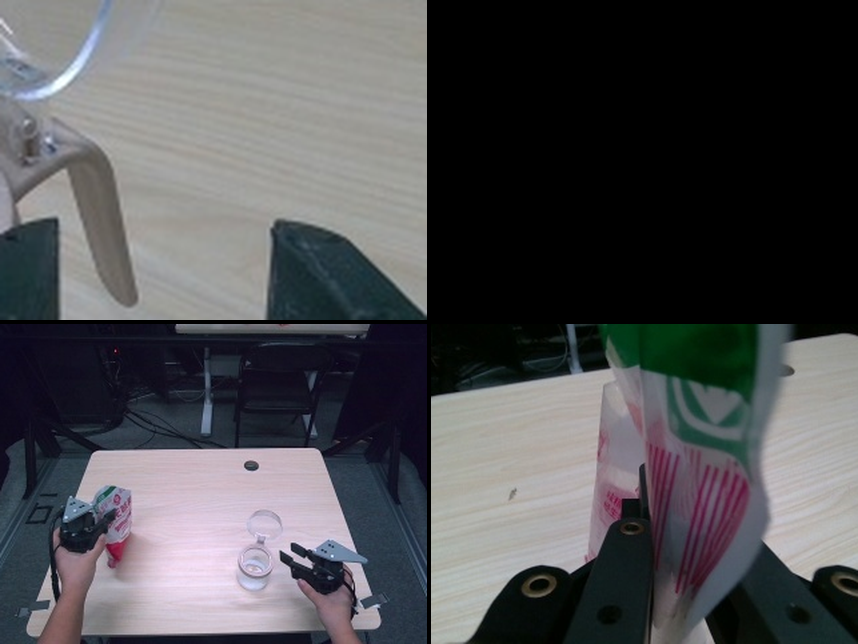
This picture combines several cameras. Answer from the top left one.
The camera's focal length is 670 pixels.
point x=13, y=38 distance from viewpoint: 14.3cm
foreground pick, point x=121, y=41 vs point x=62, y=284: point x=121, y=41
farther of point x=198, y=35 and point x=315, y=312: point x=198, y=35
estimated depth of point x=148, y=115: 31.9cm
